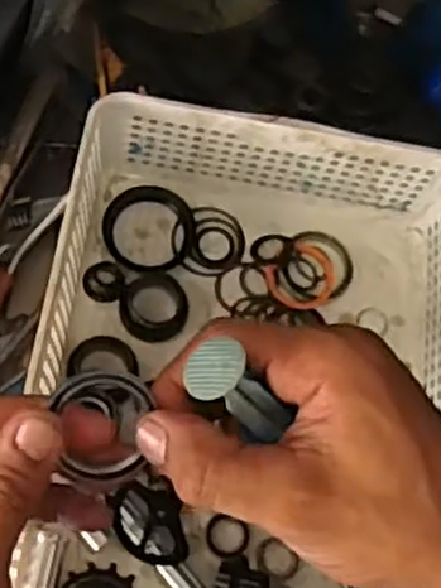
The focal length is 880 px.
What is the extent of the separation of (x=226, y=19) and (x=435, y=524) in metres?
0.423

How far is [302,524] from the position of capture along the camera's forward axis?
0.284 metres

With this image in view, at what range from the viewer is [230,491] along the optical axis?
0.286 metres

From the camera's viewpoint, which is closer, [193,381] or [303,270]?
[193,381]

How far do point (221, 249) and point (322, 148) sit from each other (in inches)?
3.78

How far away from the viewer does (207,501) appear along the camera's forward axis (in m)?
0.287

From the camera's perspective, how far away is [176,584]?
502 mm

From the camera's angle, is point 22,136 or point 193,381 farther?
point 22,136

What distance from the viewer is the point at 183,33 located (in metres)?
0.613

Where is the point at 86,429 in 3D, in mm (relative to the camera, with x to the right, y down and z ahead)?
(-47, 48, 309)

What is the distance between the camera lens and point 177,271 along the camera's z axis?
57.6 centimetres

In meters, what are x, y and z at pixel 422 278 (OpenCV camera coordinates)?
(0.135, -0.011, 0.596)

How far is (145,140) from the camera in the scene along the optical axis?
1.825 feet

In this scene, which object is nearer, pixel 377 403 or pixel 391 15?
pixel 377 403

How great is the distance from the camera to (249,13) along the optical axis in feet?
1.980

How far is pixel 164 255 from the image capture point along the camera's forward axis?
580 millimetres

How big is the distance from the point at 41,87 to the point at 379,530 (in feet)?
1.348

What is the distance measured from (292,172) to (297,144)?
1.38 inches

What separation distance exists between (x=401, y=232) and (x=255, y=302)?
0.387ft

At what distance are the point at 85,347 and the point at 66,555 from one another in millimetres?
125

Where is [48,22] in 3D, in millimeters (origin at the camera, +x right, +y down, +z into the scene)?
(-119, -189, 598)
